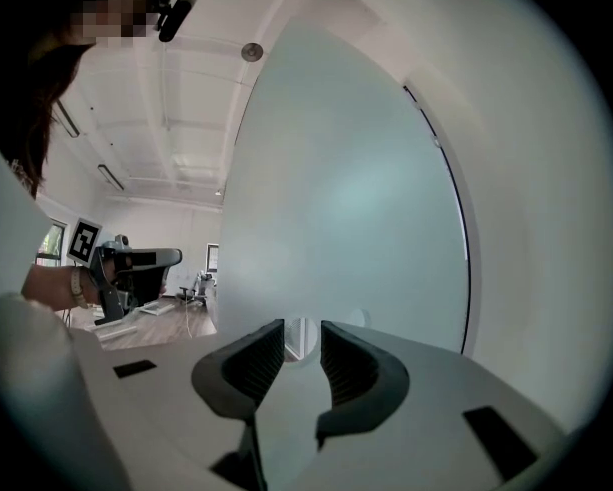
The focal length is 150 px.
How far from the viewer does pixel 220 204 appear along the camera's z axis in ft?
14.165

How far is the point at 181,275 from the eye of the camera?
139.70 inches

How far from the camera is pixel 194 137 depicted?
7.483 feet

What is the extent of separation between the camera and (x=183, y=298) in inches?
127.53

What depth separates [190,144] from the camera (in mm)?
2423

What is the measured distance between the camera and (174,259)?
0.193 meters

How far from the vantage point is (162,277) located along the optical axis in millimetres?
197

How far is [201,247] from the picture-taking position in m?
4.005
